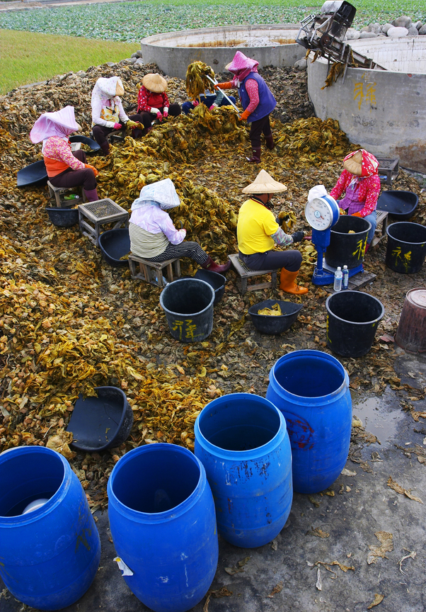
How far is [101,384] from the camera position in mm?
4711

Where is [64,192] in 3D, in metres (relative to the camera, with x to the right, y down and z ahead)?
(-2.74, -2.09, 7.87)

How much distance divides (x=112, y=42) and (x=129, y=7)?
2150 cm

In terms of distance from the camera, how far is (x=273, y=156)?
10352 mm

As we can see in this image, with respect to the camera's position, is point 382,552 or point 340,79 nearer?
point 382,552

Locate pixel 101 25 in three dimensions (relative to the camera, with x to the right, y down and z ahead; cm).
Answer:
(-857, -2159, 3288)

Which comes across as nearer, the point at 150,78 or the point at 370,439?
the point at 370,439

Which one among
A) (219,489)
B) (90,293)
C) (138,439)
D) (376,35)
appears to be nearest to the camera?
(219,489)

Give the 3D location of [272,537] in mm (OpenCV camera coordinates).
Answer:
(478, 1853, 3416)

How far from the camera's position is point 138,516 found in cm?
263

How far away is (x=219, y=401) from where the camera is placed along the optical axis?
3541mm

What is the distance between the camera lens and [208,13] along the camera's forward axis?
32656mm

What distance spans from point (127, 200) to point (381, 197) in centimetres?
488

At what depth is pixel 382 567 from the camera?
3.32 meters

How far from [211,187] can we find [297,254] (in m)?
3.45

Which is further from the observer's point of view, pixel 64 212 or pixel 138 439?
pixel 64 212

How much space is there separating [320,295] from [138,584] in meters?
4.62

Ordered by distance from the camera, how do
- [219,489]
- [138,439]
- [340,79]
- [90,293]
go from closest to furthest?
1. [219,489]
2. [138,439]
3. [90,293]
4. [340,79]

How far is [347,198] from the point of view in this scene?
22.8 ft

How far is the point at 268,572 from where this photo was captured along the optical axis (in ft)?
11.0

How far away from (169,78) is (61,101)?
15.4 feet

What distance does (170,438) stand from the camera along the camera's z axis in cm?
421

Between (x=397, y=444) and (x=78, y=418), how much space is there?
3.27m
